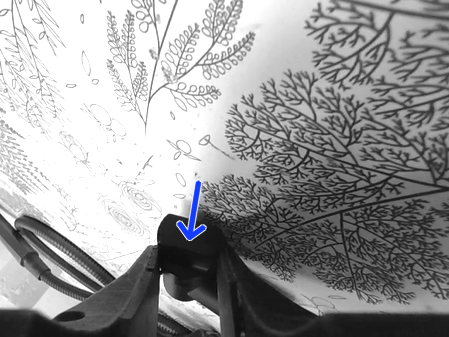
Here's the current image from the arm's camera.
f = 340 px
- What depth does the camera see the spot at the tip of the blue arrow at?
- Looks like 13.5 cm.
